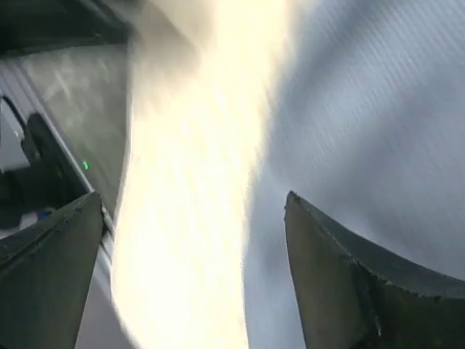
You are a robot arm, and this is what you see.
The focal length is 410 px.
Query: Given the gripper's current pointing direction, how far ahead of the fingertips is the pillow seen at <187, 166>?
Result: 2.9 inches
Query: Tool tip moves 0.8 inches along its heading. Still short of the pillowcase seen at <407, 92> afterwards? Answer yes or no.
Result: yes
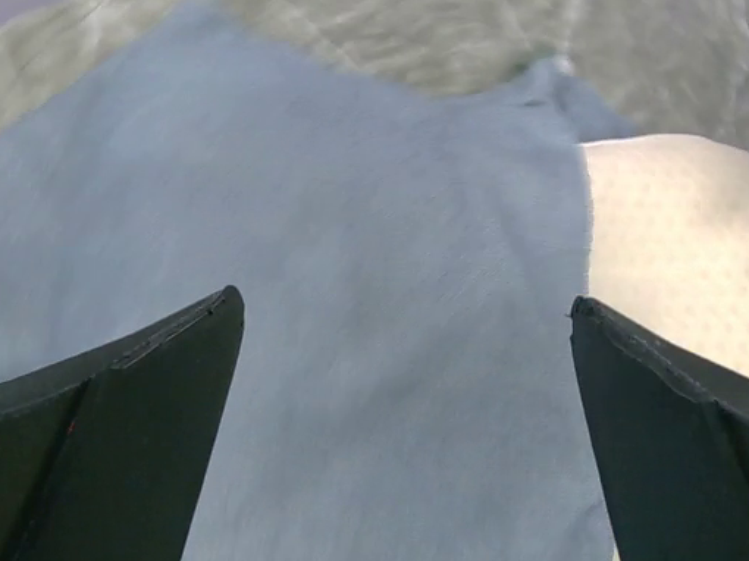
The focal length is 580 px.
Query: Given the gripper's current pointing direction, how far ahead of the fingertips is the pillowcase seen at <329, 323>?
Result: 3.5 inches
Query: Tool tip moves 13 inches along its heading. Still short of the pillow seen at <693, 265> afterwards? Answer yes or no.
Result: no
